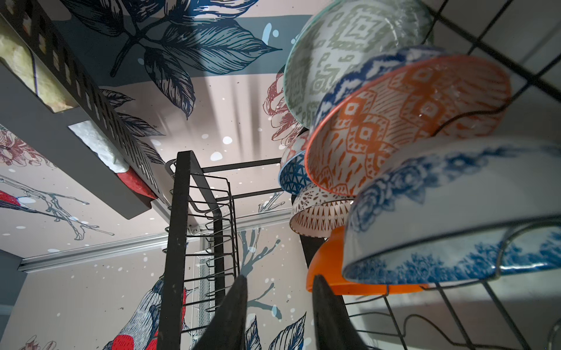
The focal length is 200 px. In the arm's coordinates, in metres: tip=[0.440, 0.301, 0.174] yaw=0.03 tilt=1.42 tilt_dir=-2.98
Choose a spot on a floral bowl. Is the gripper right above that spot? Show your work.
Floral bowl: pixel (415, 224)
Where the gripper would land: (511, 244)
Error right in the picture ≈ 0.008 m, ignoring height (the point only appears left of the landing spot because of the viewpoint)
Error up in the picture ≈ 0.040 m
Picture right, in the arm's axes = (cos(yaw), sin(yaw)) = (cos(0.03), sin(0.03)) = (1.000, 0.030)
Picture up, in the arm's axes = (-sin(yaw), cos(yaw)) = (-0.030, 1.000)
Move = error right * picture right + error up * picture up = 0.008 * (1.000, 0.030) + 0.040 * (-0.030, 1.000) = (0.007, 0.040) m
Target = tip + move = (0.440, 0.301) + (0.007, 0.040) = (0.447, 0.341) m
Distance to move = sqrt(0.007^2 + 0.040^2) = 0.041 m
Lined up (within 0.02 m)? 0.041 >= 0.02, so no
